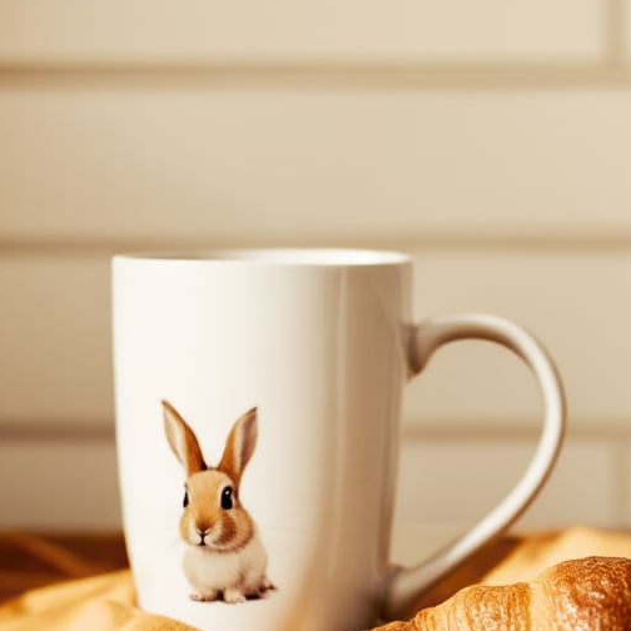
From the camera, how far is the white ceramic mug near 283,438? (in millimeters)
~512 mm
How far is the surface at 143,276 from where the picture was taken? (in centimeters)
~52 cm
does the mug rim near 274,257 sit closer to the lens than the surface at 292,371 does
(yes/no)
No
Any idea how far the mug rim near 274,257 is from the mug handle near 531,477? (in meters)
~0.11 m
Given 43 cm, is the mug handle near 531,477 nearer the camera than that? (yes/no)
No
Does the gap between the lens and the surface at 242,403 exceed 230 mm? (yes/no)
Yes
